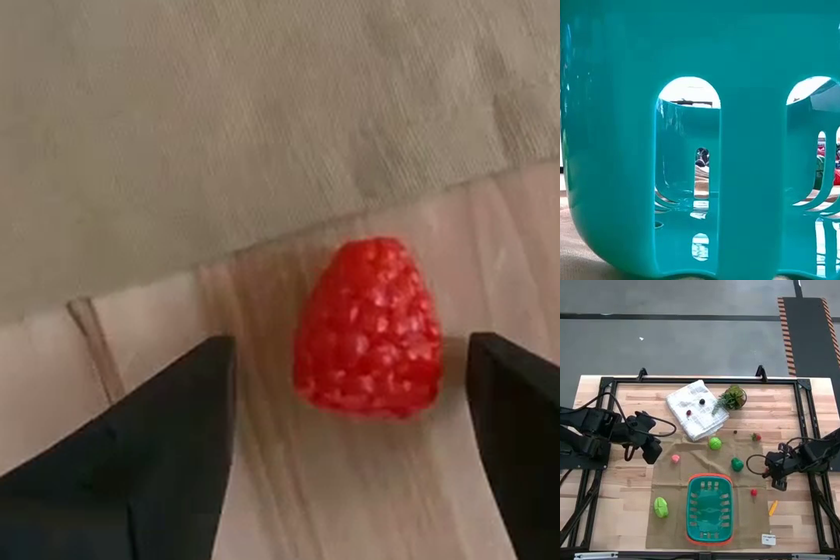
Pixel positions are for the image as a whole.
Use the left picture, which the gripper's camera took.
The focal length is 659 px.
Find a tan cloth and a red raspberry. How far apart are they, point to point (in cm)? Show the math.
Tan cloth: pixel (247, 67), depth: about 11.4 cm
Red raspberry: pixel (371, 328), depth: about 9.8 cm
Difference in the image plane: about 4.8 cm
Depth difference = 11.4 - 9.8 = 1.6 cm
Distance = sqrt(difference in the image plane^2 + depth difference^2) = sqrt(4.8^2 + 1.6^2) = 5.1 cm
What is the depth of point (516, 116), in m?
0.11
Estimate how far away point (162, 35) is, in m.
0.11
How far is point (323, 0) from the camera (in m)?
0.11
